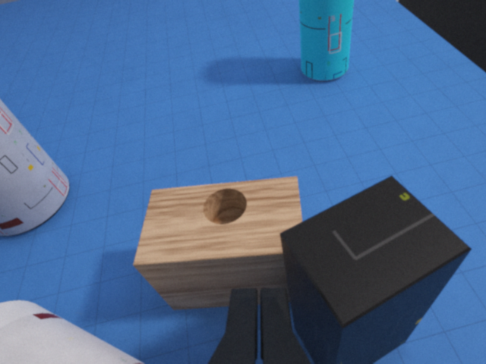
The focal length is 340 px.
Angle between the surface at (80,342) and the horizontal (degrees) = 58
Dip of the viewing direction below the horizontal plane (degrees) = 48
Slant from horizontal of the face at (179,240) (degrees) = 0
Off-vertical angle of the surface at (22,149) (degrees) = 0
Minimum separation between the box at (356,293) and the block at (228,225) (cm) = 1.0
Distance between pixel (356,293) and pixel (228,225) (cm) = 9.3
